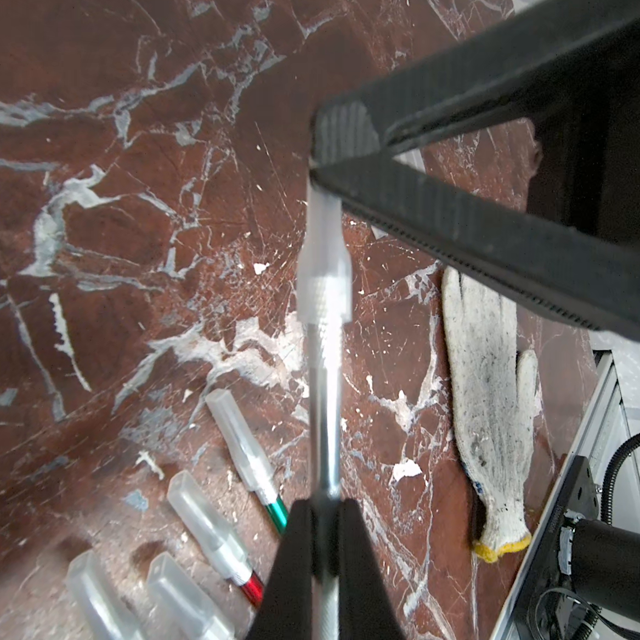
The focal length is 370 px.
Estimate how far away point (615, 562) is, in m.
0.303
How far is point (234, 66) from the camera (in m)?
0.173
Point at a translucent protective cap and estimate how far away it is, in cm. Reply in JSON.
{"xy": [251, 463], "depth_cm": 14.9}
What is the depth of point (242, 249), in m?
0.166
